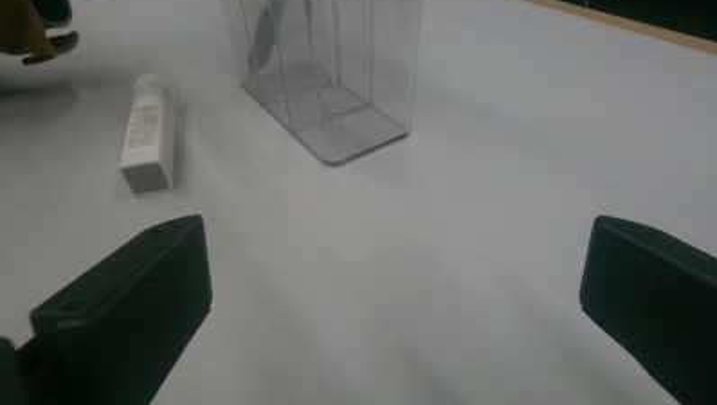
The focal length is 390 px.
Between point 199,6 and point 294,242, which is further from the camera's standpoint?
point 199,6

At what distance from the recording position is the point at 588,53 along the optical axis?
0.322 m

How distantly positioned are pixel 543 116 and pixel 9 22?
0.327 meters

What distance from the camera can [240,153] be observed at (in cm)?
21.9

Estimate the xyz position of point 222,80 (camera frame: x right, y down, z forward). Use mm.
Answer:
(-101, -91, 288)

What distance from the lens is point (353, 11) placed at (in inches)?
6.49

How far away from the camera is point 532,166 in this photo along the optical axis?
213 mm

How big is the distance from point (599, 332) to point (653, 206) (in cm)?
8.8

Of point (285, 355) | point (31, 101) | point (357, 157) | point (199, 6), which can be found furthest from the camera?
point (199, 6)

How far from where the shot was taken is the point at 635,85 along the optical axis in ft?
0.926

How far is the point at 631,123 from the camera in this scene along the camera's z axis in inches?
9.69

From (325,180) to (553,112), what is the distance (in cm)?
16.1

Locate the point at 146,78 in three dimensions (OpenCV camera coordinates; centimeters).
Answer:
(-12.8, -7.5, 23.2)

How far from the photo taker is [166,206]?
0.187 m

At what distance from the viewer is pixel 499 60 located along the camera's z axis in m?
0.312

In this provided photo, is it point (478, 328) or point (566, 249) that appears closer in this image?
point (478, 328)

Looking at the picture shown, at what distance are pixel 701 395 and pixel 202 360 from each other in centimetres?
13.0

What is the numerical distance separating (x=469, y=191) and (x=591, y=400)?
0.336ft

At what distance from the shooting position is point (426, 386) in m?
0.126

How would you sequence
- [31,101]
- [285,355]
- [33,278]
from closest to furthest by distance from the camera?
[285,355] < [33,278] < [31,101]

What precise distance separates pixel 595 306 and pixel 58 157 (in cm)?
26.2

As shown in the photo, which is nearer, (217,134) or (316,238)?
(316,238)

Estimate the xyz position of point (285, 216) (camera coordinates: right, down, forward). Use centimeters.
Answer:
(-3.4, 0.7, 18.3)
